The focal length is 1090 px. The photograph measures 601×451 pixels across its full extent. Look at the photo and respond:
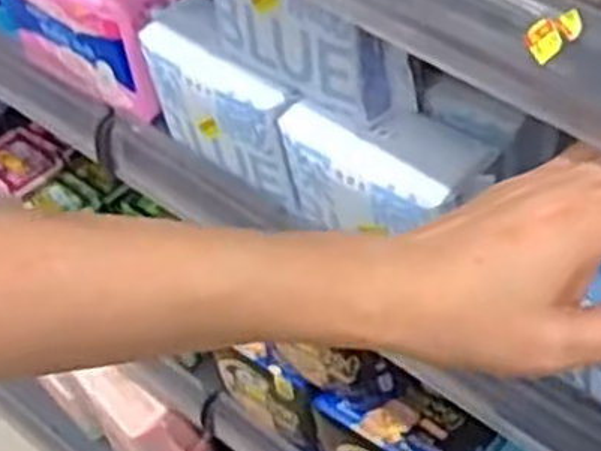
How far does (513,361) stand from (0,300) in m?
0.178

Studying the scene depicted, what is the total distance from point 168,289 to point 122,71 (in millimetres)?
348

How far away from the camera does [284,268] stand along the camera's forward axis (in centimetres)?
38.6

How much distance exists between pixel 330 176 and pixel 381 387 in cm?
28.5

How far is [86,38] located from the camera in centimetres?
70.6

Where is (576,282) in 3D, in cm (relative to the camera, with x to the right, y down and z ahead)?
(9.6, 2.0, 37.0)

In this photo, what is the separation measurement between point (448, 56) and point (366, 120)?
0.479ft

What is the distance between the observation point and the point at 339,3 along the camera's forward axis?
45.5 cm

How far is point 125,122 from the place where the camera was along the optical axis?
2.406ft

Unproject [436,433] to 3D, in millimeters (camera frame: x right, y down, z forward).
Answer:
(101, 155, 798)

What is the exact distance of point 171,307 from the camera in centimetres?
39.0

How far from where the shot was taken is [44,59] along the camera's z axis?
784 millimetres

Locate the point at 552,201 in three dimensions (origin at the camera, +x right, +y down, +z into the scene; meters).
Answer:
(0.088, -0.009, 0.375)

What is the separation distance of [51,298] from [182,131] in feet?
0.969

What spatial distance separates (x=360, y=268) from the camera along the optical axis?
1.257ft

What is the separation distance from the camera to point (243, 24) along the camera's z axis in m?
0.581

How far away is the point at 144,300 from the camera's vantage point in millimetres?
390

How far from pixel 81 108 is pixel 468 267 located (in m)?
0.476

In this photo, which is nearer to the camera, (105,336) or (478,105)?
(105,336)
